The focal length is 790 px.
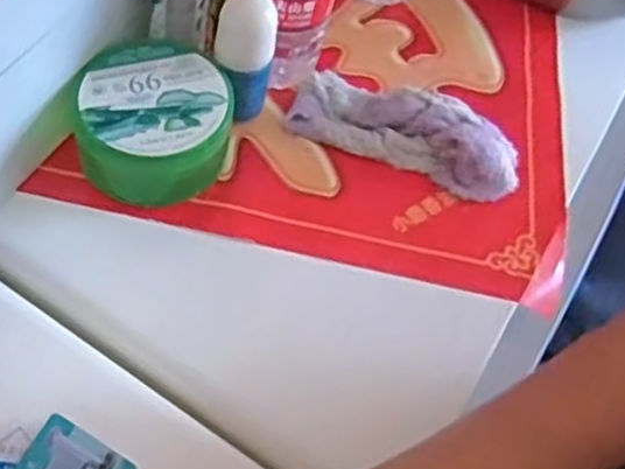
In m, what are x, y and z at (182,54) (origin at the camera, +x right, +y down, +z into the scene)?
(-0.082, -0.114, 0.488)

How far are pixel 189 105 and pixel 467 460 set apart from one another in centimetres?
24.3

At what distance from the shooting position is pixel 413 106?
0.532 meters

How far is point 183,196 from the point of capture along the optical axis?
483mm

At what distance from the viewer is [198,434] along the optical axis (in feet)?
1.401

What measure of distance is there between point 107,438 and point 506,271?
256mm

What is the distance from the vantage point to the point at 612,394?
0.389 meters

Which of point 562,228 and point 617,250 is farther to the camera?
point 617,250

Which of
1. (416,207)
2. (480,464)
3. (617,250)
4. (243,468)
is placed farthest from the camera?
(617,250)

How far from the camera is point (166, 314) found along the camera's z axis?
45.9 cm

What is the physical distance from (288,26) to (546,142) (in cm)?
19.6

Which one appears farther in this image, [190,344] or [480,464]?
[190,344]

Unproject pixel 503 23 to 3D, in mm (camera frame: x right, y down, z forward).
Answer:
(139, -159, 623)

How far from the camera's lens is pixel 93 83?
0.466 meters

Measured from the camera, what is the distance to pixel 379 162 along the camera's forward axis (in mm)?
536

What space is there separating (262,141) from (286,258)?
88 mm

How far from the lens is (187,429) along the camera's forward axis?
16.77 inches

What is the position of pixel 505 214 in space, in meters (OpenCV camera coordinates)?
(0.117, -0.014, 0.535)

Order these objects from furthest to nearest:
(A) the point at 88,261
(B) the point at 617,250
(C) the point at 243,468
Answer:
(B) the point at 617,250
(A) the point at 88,261
(C) the point at 243,468

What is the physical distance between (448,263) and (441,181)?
5.9cm

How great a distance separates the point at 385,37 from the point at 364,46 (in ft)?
0.059

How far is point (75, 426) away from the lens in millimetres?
407

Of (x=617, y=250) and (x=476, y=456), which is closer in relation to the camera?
(x=476, y=456)
